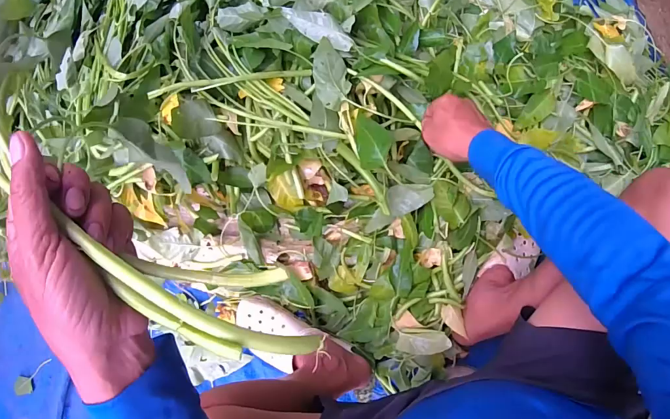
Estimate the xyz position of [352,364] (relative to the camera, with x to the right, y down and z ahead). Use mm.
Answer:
(26, 261, 647)

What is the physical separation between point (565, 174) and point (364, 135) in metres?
0.32

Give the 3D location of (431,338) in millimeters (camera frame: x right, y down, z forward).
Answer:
(154, 209, 617)

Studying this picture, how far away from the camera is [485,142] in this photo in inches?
16.59

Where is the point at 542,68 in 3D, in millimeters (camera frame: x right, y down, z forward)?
(348, -258, 605)

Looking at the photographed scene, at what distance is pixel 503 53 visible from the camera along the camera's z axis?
25.91 inches

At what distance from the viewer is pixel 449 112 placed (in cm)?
47.7

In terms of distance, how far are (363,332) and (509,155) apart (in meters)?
0.43

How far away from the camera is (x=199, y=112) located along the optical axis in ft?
1.91

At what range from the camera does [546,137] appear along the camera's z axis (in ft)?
2.00

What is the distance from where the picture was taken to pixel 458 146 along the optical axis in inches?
18.11

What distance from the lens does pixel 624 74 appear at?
610 mm

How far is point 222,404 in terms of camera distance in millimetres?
355

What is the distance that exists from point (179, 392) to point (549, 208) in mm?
353

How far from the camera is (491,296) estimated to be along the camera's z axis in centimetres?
59.9
